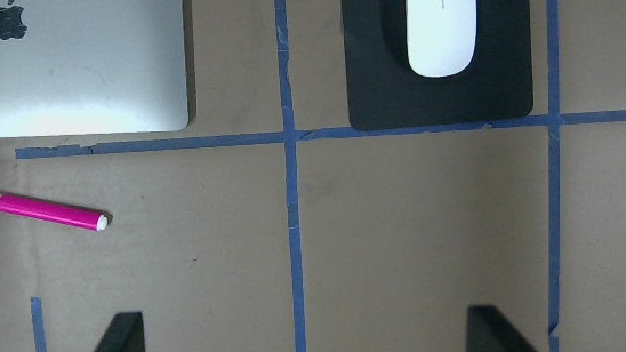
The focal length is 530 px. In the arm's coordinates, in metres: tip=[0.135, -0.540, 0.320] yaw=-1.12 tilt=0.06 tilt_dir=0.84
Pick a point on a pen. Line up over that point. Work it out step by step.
Pen: pixel (40, 209)
Going straight down, the gripper lands at: (285, 177)
Error right in the image ≈ -0.224 m
Error up in the image ≈ -0.025 m
Image right, in the arm's axes = (cos(yaw), sin(yaw)) = (cos(-1.12), sin(-1.12)) = (0.436, -0.900)
Image up, in the arm's axes = (-sin(yaw), cos(yaw)) = (0.900, 0.436)
Move = error right * image right + error up * image up = -0.224 * (0.436, -0.900) + (-0.025) * (0.900, 0.436) = (-0.120, 0.191) m
New position = tip + move = (0.135, -0.540) + (-0.120, 0.191) = (0.015, -0.349) m
Distance to move = sqrt((-0.120)^2 + 0.191^2) = 0.226 m
Lined up before the move (within 0.02 m)? 0.226 >= 0.02, so no
